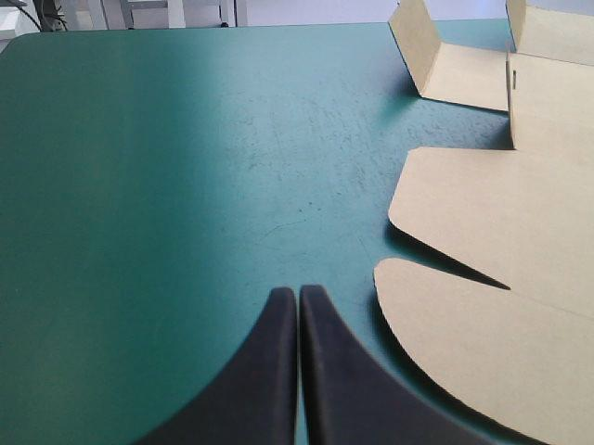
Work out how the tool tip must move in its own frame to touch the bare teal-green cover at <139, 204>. Left: 13.6cm, down: 7.7cm, forward: 28.1cm.
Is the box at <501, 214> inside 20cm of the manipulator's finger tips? No.
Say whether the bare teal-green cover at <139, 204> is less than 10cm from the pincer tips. No.
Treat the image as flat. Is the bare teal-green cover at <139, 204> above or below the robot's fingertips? Above.
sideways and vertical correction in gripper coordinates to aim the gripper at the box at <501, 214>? Right: 18.3cm, down: 8.3cm.
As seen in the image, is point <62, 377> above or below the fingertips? Below.
